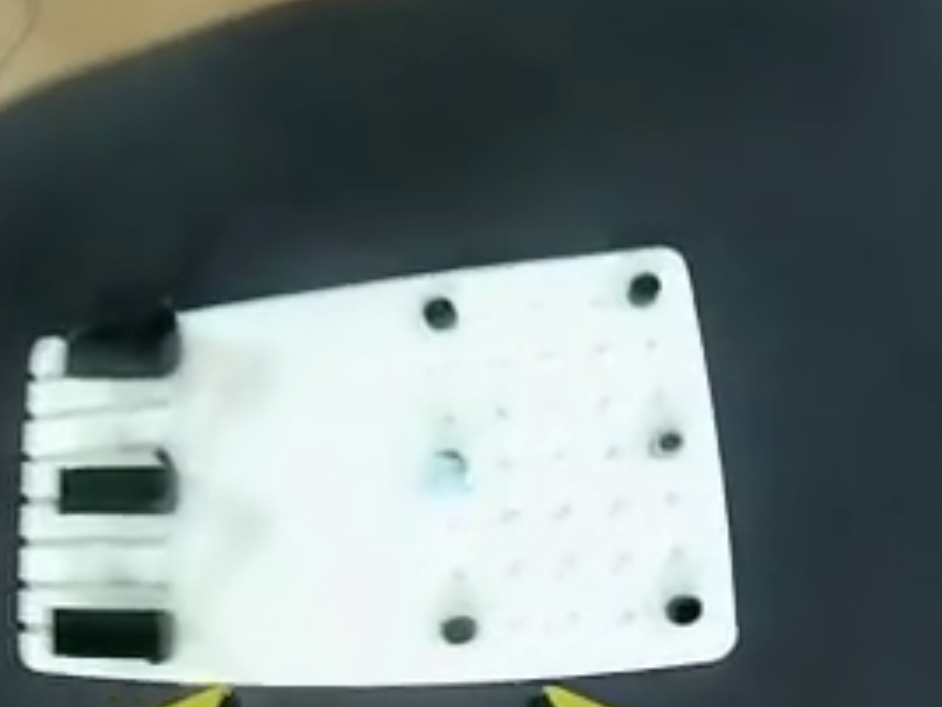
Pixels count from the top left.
### Quick check: width of the white board at (400,477) in cm? Just the number.
15.8

### How far does the white board at (400,477) lie from the point of view of this shot in cm? Just the number.
27.9

